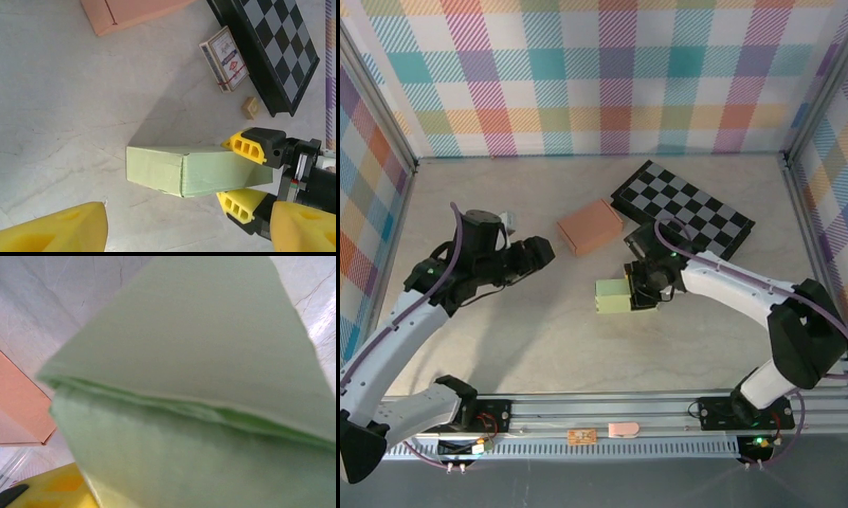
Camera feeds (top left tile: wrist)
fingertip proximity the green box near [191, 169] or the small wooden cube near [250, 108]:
The green box.
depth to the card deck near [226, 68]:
16.6 in.
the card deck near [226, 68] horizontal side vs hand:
Right.
